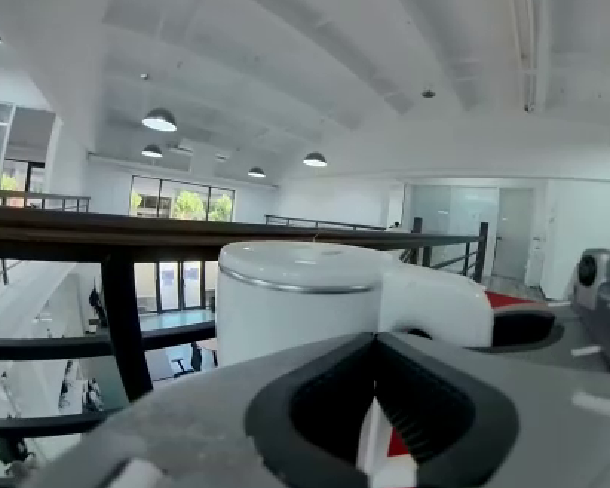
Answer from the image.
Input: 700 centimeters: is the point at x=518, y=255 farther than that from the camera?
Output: nope
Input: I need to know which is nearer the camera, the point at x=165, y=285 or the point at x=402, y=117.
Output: point at x=402, y=117
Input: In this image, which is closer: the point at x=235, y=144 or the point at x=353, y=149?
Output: point at x=353, y=149
